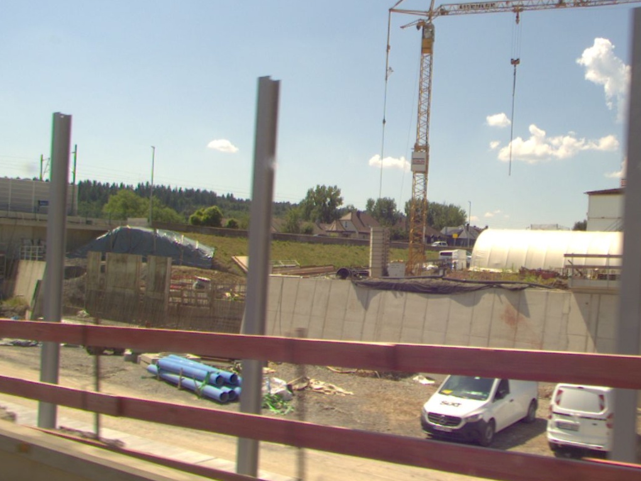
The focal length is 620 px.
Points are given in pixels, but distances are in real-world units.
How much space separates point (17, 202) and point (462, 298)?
62483mm

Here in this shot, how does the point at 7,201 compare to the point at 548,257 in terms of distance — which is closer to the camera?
the point at 548,257

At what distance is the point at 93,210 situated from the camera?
68.3 meters

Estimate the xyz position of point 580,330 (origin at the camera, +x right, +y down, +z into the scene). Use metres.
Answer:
(11.45, 3.80, 25.80)

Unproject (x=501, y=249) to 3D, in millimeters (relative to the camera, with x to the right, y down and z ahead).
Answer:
(18591, 901, 61493)

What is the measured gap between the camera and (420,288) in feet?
103

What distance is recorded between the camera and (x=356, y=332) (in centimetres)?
3333

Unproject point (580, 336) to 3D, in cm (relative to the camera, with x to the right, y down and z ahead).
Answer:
(1142, 406, 2575)

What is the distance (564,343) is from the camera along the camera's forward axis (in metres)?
26.1

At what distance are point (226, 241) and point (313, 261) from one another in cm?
1132

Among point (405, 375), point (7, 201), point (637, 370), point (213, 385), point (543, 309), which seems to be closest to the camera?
point (637, 370)

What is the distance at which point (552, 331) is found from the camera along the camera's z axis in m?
26.6

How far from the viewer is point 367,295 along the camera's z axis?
110 feet

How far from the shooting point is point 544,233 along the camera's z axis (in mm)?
60613

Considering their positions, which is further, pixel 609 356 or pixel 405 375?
pixel 405 375

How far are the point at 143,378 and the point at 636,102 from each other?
2141 cm

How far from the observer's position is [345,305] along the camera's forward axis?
112 ft

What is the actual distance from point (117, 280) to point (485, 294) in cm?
3200

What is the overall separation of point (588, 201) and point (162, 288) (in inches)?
2086

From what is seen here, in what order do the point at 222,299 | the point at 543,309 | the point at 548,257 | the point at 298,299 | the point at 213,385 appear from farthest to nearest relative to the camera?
the point at 548,257, the point at 222,299, the point at 298,299, the point at 543,309, the point at 213,385

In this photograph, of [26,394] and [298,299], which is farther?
[298,299]

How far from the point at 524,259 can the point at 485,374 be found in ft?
150

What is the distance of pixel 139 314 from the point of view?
167 ft
